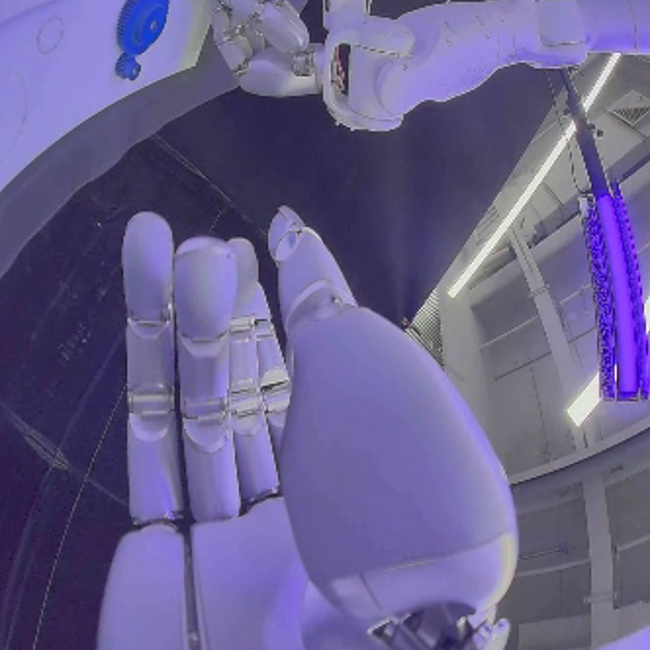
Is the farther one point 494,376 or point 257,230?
point 494,376

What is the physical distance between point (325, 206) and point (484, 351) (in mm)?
2470

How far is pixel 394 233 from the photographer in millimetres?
1226

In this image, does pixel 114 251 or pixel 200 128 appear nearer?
pixel 114 251

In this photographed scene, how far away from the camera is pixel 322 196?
1.09 m

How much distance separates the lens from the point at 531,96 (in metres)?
0.89

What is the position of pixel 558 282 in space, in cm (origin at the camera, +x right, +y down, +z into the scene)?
(234.1, -35.7, 202.2)

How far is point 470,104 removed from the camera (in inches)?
36.40

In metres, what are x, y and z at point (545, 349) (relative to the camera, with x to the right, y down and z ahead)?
(2.226, 0.183, 2.119)

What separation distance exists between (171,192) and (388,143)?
897 millimetres

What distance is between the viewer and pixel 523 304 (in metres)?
2.41

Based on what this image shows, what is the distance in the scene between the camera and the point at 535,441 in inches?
75.27

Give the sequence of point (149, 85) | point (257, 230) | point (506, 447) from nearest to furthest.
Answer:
point (149, 85)
point (257, 230)
point (506, 447)

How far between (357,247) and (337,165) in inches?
13.10

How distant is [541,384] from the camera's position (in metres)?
2.06

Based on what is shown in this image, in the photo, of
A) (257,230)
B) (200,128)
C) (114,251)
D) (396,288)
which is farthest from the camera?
(396,288)

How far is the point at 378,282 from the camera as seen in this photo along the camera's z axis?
1.36 meters

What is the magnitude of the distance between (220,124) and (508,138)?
1.32 m

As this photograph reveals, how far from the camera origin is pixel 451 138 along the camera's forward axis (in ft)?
3.28

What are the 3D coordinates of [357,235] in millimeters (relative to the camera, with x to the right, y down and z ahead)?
(150, -334, 1207)

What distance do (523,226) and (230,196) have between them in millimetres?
3370

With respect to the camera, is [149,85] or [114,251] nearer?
[149,85]

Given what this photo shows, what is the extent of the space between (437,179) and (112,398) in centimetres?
141.5
